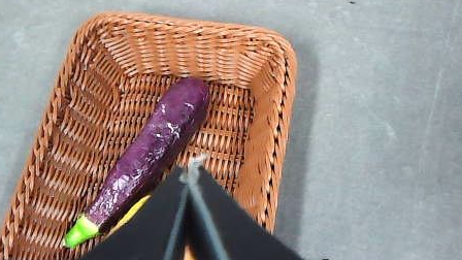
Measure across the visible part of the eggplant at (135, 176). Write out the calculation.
True size ~ 15.0 cm
Edge pixels: (94, 236), (202, 80)
Apparent size = sqrt((202 - 94)**2 + (236 - 80)**2) = 190 px
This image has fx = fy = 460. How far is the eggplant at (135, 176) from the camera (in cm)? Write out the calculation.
Depth = focal length * true size / apparent size = 460 * 15.0 / 190 = 36.3 cm
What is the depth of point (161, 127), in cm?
37.4
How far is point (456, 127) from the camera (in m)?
0.398
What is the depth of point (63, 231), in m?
0.377
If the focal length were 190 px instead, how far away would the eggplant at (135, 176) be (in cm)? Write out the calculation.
Depth = focal length * true size / apparent size = 190 * 15.0 / 190 = 15.0 cm
